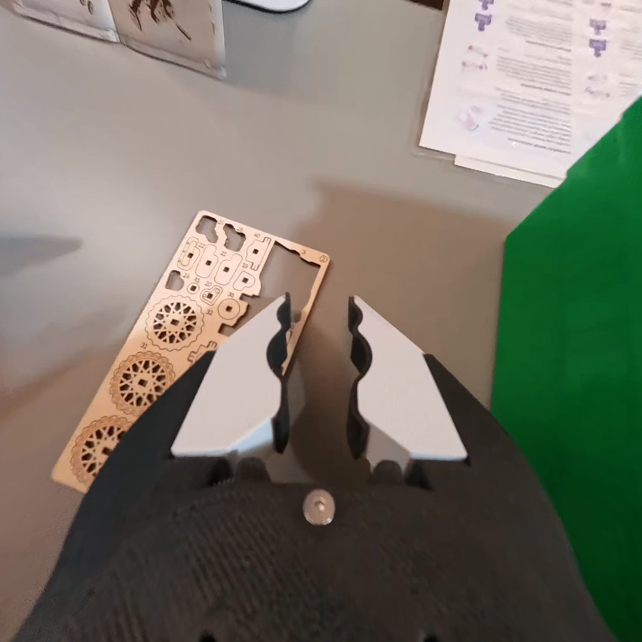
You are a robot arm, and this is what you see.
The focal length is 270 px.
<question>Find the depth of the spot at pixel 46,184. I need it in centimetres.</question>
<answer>around 17.8 cm</answer>
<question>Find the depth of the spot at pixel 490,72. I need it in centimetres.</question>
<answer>around 21.6 cm</answer>
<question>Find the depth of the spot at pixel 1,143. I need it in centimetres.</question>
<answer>around 18.4 cm</answer>
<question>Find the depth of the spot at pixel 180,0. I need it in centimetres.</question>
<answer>around 17.5 cm</answer>
